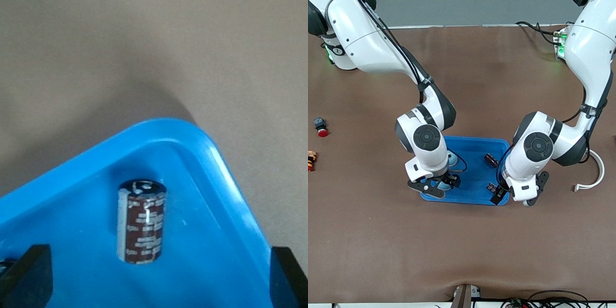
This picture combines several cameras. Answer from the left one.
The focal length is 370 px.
What length does the capacitor seen at (x=141, y=221) have? In cm, please.
5.1 cm

What gripper opening do I need for the capacitor seen at (x=141, y=221)? In cm, please.
2.7 cm

Range to the capacitor seen at (x=141, y=221)? In cm, please.
22.1 cm

